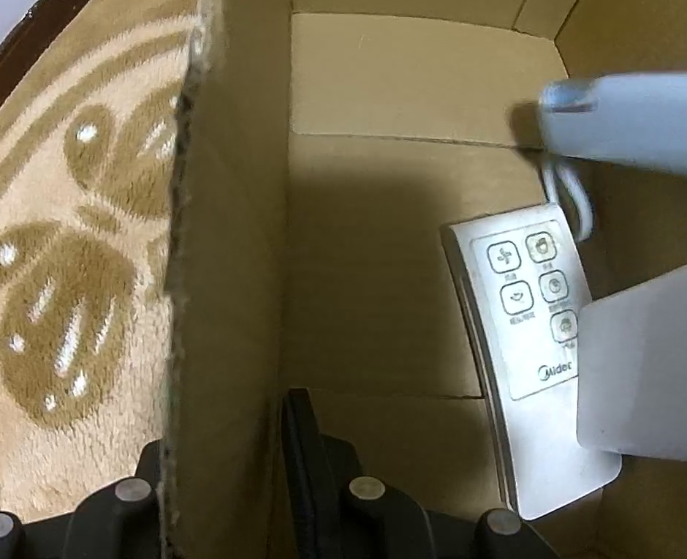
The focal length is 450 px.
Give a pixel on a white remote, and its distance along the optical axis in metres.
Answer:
(530,351), 0.148 metres

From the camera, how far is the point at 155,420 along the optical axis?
0.526 feet

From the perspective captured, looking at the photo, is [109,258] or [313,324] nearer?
[313,324]

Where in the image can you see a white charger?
(653, 373)

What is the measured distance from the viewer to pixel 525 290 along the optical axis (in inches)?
6.01

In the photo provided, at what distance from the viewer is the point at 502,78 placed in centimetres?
18.6

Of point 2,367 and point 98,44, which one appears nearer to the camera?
point 2,367

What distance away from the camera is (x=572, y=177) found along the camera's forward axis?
0.168m

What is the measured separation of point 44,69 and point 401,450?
30.0 centimetres

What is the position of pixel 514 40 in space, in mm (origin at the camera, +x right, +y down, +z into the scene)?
(92, -117, 192)

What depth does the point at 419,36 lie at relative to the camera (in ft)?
0.626

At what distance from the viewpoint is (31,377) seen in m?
0.170

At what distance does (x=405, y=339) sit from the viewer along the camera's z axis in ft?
0.527

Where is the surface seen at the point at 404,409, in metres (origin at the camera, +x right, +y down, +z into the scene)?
(0.023, 0.045, 0.154)

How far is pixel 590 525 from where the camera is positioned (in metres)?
0.142

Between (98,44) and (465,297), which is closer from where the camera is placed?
(465,297)

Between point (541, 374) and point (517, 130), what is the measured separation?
0.335 ft

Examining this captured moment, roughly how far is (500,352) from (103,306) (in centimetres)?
16.3

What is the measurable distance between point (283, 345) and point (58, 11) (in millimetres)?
1116
